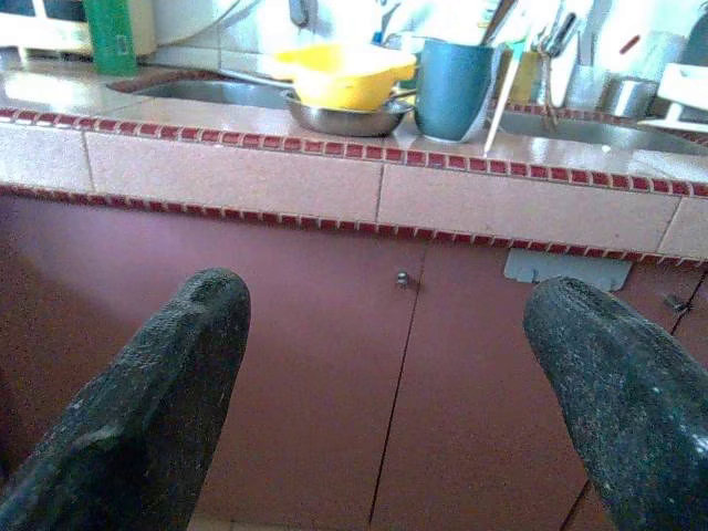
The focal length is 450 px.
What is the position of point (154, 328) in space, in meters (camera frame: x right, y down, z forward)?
(-0.032, 0.011, 0.071)

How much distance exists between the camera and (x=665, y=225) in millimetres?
436

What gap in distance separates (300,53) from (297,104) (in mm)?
72

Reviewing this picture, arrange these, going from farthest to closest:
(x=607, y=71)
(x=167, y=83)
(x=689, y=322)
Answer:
(x=607, y=71) → (x=167, y=83) → (x=689, y=322)

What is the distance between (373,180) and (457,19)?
1.809 ft

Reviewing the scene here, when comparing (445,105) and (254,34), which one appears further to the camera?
(254,34)

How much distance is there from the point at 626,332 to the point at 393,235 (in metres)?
0.446

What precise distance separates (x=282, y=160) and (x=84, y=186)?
0.208m

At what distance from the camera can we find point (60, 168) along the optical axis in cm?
44.3

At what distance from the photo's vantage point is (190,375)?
0.069 m

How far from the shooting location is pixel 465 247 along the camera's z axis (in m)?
0.520

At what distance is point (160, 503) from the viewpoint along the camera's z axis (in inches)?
2.48

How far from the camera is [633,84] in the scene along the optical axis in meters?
0.844

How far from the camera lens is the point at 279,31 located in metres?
0.886

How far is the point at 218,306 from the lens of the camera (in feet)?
0.269

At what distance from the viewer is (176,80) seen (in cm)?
79.7

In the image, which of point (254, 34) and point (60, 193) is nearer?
point (60, 193)

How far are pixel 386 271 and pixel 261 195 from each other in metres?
0.181

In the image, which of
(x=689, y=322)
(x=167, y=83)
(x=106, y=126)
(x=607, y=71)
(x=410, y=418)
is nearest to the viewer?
(x=106, y=126)

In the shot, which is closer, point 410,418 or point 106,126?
point 106,126

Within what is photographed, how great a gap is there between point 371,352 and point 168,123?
0.371 meters

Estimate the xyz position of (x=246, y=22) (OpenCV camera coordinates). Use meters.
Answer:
(-0.217, -0.472, 0.882)

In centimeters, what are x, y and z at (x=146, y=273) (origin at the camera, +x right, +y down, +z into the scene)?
(-26.3, 1.6, 55.9)
